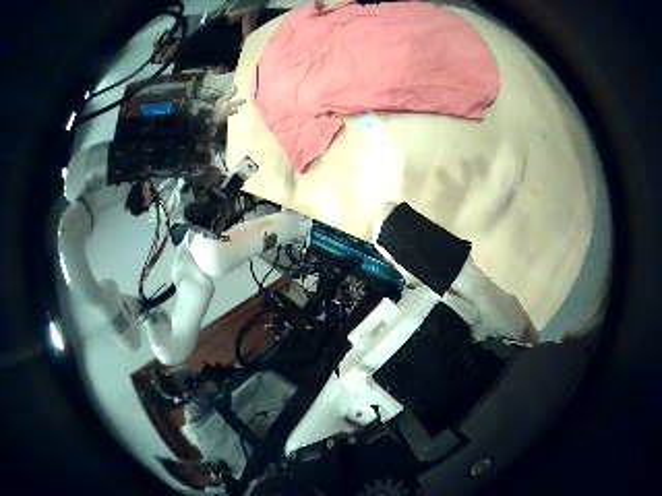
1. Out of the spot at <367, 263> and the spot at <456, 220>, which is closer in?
spot at <456, 220>
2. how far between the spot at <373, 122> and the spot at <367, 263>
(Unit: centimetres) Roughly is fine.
34
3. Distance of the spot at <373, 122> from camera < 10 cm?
no
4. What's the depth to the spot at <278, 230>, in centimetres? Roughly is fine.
42
